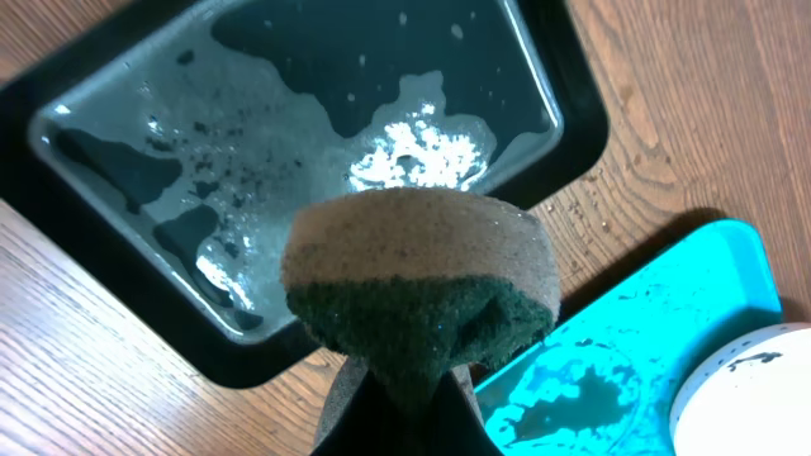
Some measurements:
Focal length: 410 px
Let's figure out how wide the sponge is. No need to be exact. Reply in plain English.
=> Around 2 in across.
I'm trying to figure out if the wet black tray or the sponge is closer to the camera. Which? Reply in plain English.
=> The sponge, I think.
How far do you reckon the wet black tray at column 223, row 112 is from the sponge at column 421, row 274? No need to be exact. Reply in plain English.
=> Estimated: 7 in.
